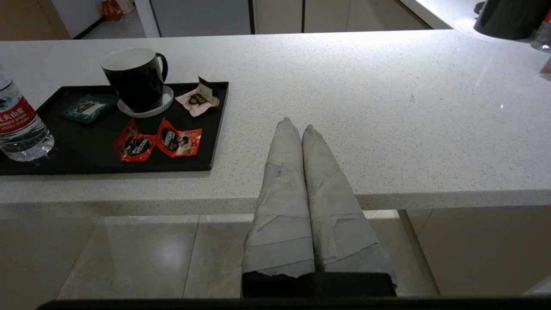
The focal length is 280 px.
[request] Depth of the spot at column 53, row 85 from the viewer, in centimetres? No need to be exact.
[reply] 56cm from the camera.
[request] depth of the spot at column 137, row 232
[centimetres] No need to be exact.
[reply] Close to 125cm.
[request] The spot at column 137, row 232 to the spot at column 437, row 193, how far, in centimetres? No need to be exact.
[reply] About 126cm apart.
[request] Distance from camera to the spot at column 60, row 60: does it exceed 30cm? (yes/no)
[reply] yes
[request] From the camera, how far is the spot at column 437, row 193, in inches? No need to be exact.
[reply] Somewhere near 14in.
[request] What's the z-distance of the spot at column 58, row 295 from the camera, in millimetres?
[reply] Roughly 1087mm.
